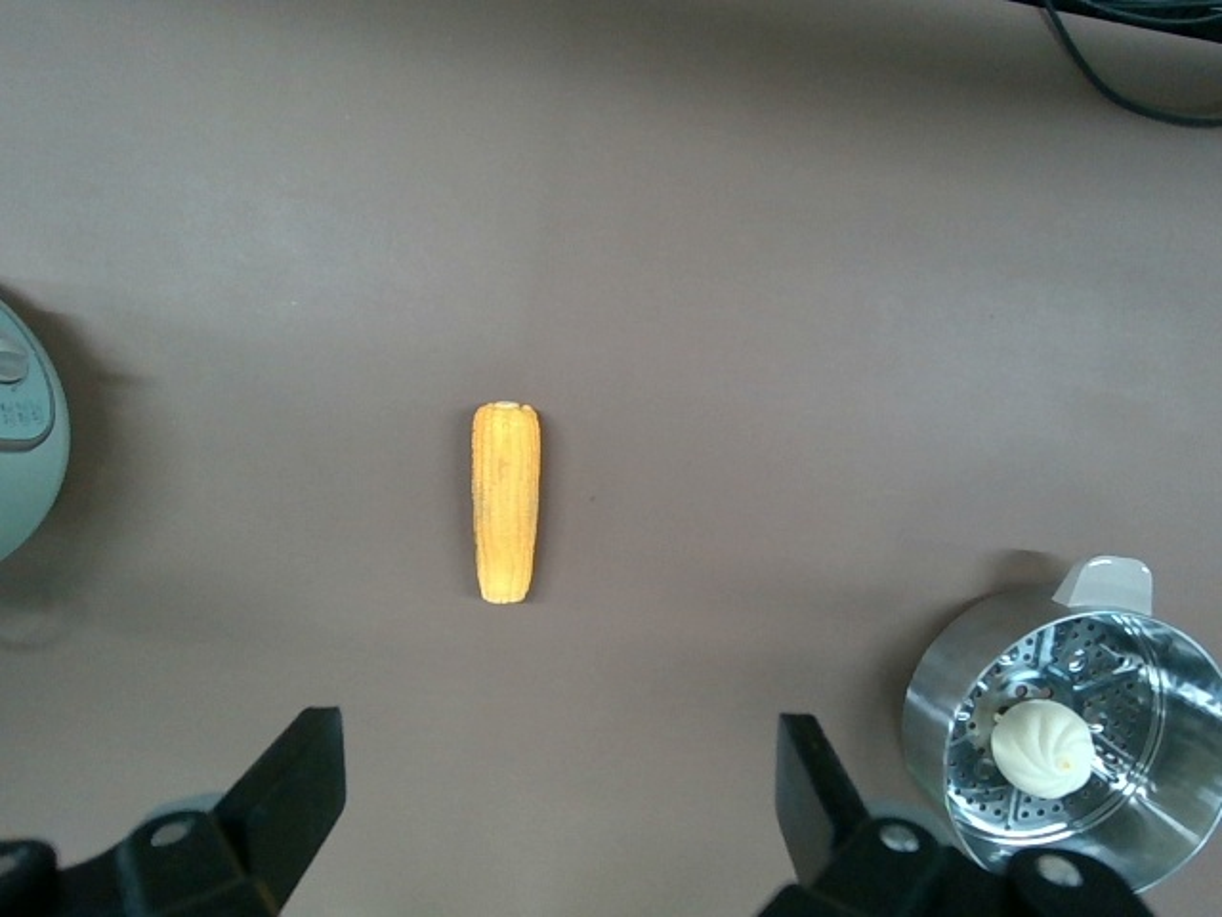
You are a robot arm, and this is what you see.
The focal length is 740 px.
Before I go further, how long is the corn, in inches?

approximately 6 in

is the corn thinner than 4 in across

yes

From where this photo was taken, how far away is the perforated steel steamer bowl, in inches?

approximately 25 in

How far off is the corn from whoever took this picture, in inches?

approximately 22 in

